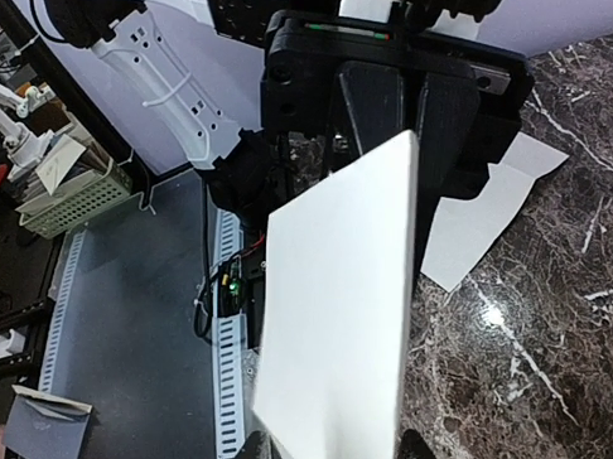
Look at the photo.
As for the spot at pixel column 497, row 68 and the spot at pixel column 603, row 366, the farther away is the spot at pixel column 603, row 366.
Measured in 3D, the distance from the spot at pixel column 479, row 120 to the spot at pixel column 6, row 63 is 958 millimeters.
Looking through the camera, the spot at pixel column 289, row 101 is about 157 millimeters away.
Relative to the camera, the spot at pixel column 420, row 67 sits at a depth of 132 millimeters.
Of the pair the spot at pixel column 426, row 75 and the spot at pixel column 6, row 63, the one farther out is the spot at pixel column 6, row 63.
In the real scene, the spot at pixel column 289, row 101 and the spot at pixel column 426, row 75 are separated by 53 millimeters, point to point.
